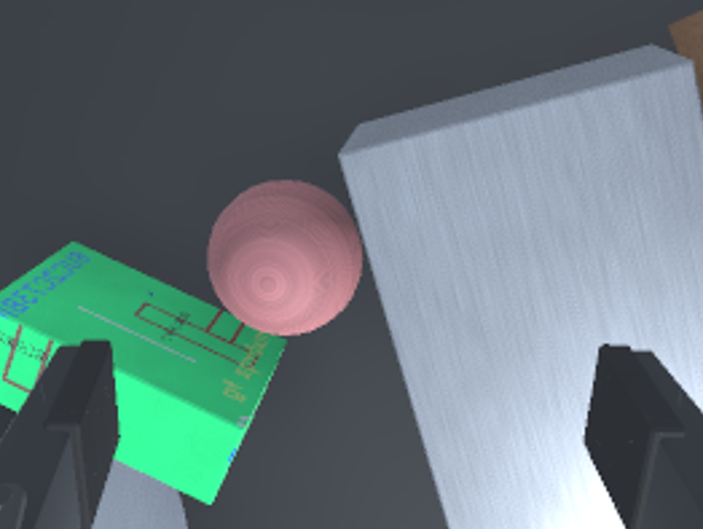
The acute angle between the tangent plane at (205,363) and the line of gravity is 0 degrees.
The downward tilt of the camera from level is 69 degrees.
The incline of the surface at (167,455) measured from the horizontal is 0 degrees.
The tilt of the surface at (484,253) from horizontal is 0 degrees.
